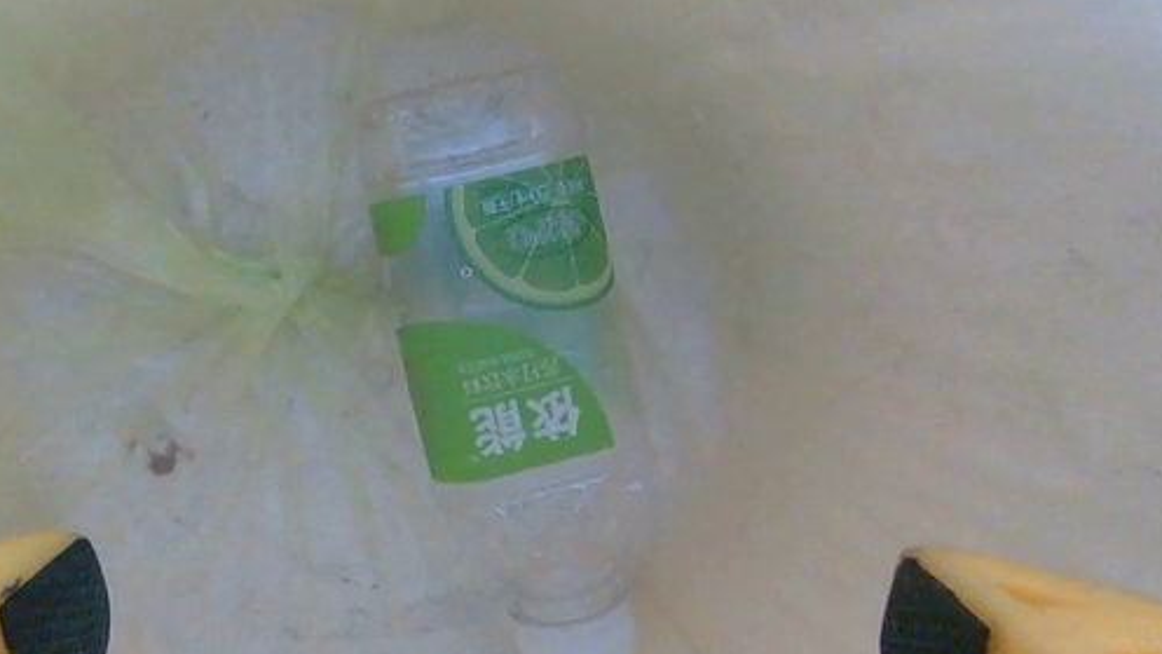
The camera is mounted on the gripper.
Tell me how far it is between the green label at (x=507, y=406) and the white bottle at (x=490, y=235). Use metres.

0.041

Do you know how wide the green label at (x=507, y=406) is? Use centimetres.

4.1

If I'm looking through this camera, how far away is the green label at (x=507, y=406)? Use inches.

8.7

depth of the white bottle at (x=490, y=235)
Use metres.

0.218

